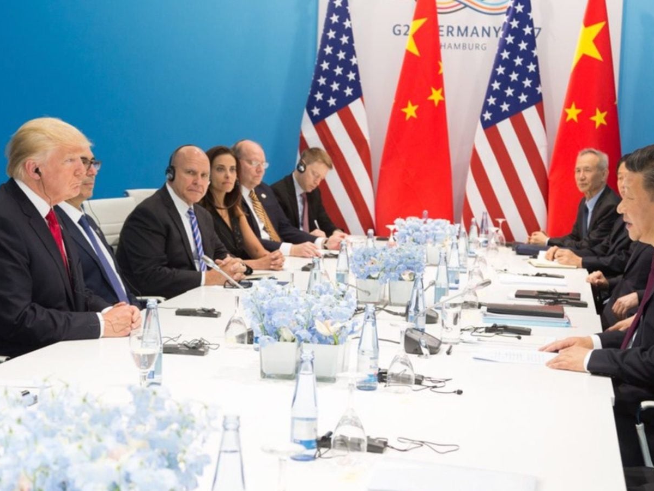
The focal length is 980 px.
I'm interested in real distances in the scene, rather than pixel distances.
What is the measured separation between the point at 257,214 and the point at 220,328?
10.5ft

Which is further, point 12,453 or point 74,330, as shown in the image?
point 74,330

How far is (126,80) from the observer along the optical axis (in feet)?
26.3

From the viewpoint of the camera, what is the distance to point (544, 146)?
755 cm

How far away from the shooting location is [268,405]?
2466mm

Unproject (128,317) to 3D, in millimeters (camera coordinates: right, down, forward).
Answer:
(-686, 248, 3407)

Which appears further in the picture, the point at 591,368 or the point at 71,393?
the point at 591,368

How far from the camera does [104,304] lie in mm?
4002

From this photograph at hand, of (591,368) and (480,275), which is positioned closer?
(591,368)

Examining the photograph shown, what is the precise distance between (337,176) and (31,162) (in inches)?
172

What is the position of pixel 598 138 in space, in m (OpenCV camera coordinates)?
(2.04, -0.80, 7.26)

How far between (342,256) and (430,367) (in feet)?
5.99

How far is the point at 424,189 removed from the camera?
25.1ft

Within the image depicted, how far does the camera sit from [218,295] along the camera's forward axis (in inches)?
176

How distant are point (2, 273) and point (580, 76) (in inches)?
200

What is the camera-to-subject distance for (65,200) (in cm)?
399

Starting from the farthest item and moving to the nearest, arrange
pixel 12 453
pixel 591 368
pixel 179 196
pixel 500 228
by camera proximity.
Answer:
pixel 500 228 → pixel 179 196 → pixel 591 368 → pixel 12 453

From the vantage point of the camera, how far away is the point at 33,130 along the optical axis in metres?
3.70

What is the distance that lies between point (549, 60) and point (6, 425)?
22.7 ft

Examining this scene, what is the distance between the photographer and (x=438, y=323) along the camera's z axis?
3.83 meters

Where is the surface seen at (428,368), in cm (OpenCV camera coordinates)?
(31, 38, 300)

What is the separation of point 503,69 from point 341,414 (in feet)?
18.5

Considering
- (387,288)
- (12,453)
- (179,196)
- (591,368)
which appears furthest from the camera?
(179,196)
